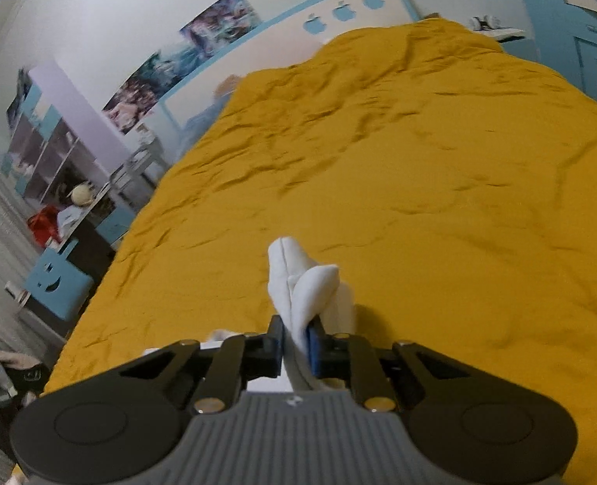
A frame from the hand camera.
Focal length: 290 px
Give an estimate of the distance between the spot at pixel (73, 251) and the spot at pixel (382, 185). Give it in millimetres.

Close to 2266 mm.

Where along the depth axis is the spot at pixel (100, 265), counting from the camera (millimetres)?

1973 mm.

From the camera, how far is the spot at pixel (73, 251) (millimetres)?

1734 mm from the camera.

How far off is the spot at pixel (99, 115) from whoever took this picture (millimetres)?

Close to 1602 mm.

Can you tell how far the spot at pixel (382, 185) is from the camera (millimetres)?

Looks like 428 mm.

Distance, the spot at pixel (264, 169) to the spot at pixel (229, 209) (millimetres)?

Estimated: 155 mm.

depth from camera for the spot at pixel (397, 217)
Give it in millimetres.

Its depth is about 363 mm.

